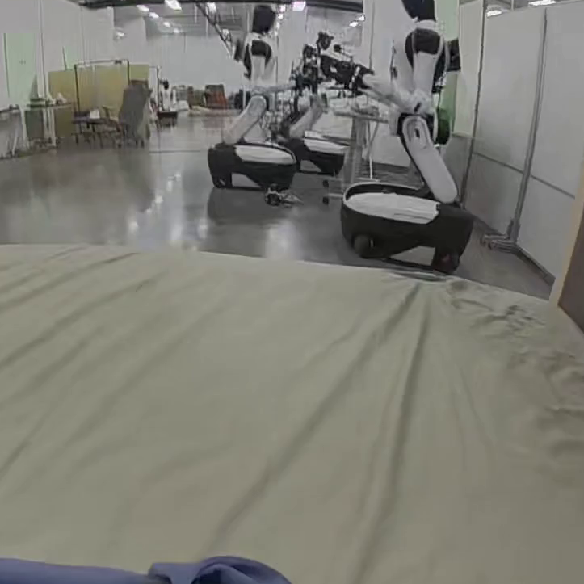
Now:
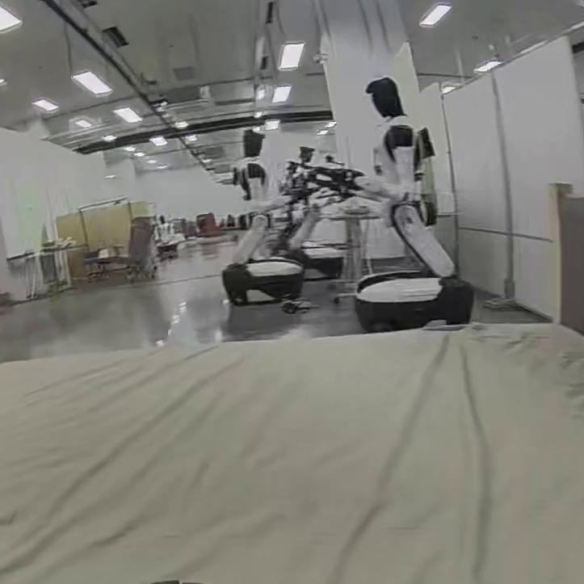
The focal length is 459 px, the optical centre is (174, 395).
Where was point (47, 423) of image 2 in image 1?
out of view
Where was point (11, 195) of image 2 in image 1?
[2, 47]
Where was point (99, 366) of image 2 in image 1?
out of view
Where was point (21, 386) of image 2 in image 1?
out of view
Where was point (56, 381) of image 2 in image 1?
out of view
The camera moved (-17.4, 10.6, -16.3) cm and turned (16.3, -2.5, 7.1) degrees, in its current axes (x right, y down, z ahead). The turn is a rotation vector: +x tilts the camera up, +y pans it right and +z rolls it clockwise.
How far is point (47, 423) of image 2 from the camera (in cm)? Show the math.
Match in image 1: out of view, so can't triangulate
Depth ≈ 82.0 cm
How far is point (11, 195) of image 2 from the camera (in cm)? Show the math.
Match in image 1: (2, 47)
Lens distortion: too large to triangulate
Depth ≈ 700.2 cm
